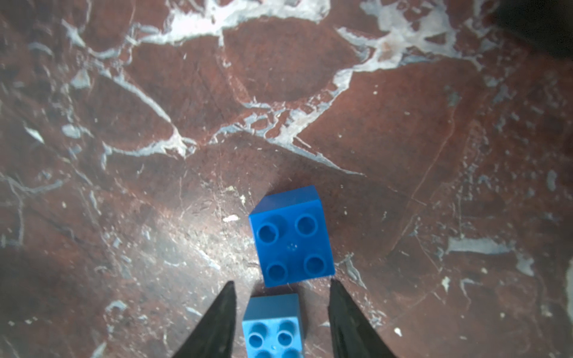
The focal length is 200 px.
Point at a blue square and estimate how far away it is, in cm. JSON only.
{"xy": [287, 217], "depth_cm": 8.7}
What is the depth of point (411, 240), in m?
0.12
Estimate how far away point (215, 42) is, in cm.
11.9
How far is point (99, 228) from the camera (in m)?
0.14
